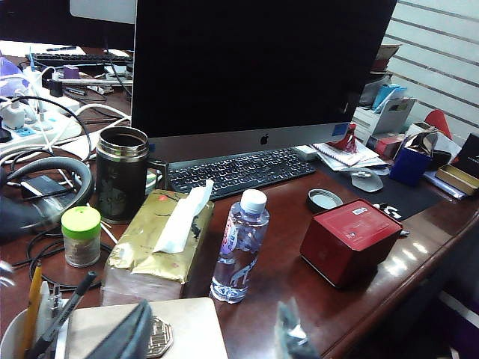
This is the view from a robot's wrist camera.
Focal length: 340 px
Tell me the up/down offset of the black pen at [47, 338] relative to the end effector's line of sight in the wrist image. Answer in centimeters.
20.5 cm down
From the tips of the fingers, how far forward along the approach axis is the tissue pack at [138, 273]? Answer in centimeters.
about 23.2 cm
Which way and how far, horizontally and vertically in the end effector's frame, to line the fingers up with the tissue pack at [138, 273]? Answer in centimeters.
12.5 cm left, 23.8 cm down
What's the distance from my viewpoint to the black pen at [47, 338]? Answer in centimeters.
about 31.0 cm
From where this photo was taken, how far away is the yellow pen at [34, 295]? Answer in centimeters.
about 32.4 cm
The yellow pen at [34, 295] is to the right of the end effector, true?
no
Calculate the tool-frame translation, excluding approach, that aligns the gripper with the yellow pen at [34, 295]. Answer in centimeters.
19.3 cm left, 18.3 cm down
